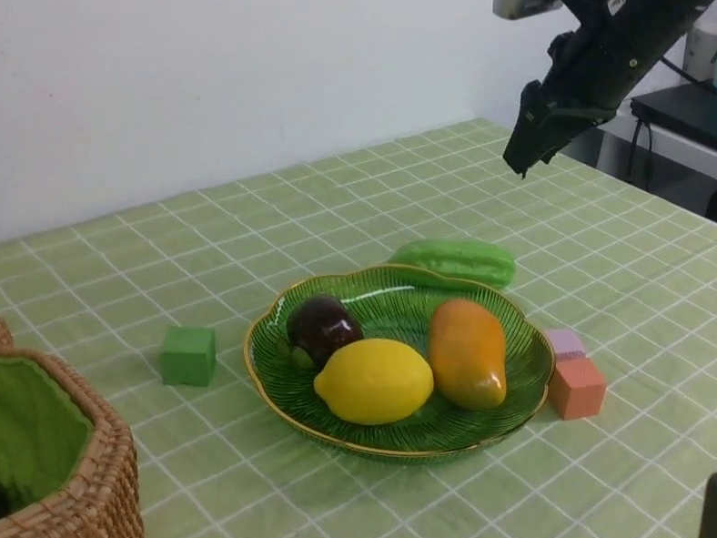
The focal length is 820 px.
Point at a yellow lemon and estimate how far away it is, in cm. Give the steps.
Position in the image: (376, 378)
Opposite edges: (339, 417), (410, 347)
Size in pixels = √((410 - 339)² + (417 - 347)²) = 100 px
True size ≈ 7.2 cm
Distance = focal length × true size / size in pixels = 820 × 7.2 / 100 = 59.0 cm
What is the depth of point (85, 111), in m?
0.757
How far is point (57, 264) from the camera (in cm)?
73.9
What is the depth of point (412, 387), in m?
0.588
